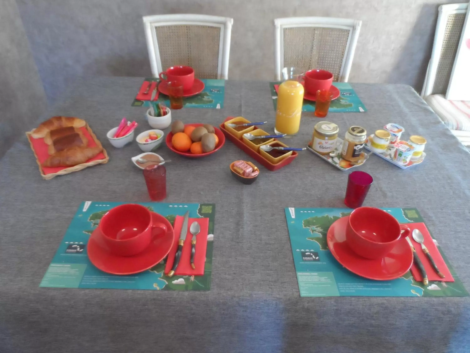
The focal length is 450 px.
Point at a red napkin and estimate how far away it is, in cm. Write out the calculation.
Location: (44, 151)
Opposite edges: (36, 153), (102, 152)
Span in the image = √((102 − 36)² + (153 − 152)²) = 66 px
Actual span ≈ 20.4 cm
Distance from the camera = focal length × actual span ÷ span in the image = 450 × 20.4 ÷ 66 = 139.1 cm
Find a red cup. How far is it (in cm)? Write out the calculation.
Location: (128, 229)
Opposite edges: (100, 237), (162, 223)
Span in the image = √((162 − 100)² + (237 − 223)²) = 64 px
Actual span ≈ 15.3 cm
Distance from the camera = focal length × actual span ÷ span in the image = 450 × 15.3 ÷ 64 = 107.6 cm
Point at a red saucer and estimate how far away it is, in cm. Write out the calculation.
Location: (135, 260)
Opposite edges: (91, 262), (172, 242)
Span in the image = √((172 − 91)² + (262 − 242)²) = 83 px
Actual span ≈ 19.4 cm
Distance from the camera = focal length × actual span ÷ span in the image = 450 × 19.4 ÷ 83 = 105.2 cm
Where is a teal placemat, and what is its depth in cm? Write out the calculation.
Location: (152, 278)
Opposite edges: (52, 259), (211, 246)
Span in the image = √((211 − 52)² + (259 − 246)²) = 160 px
Actual span ≈ 37.2 cm
Distance from the camera = focal length × actual span ÷ span in the image = 450 × 37.2 ÷ 160 = 104.6 cm
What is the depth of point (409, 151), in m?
1.328
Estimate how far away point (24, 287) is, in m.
0.999
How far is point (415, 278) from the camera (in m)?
1.024
